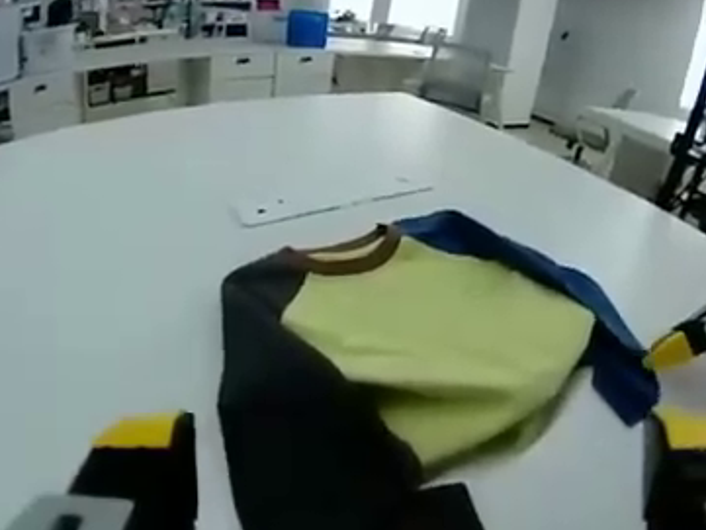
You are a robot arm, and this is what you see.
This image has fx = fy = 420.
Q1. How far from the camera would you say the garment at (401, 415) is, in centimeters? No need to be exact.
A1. 25 centimeters.

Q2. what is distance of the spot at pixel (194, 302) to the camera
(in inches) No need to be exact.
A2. 14 inches.

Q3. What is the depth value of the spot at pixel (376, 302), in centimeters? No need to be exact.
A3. 37 centimeters.

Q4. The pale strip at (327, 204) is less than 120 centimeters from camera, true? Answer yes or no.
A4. Yes.

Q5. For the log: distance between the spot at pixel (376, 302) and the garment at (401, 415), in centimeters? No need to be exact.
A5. 13 centimeters.

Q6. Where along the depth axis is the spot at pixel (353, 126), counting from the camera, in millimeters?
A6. 838 millimeters.

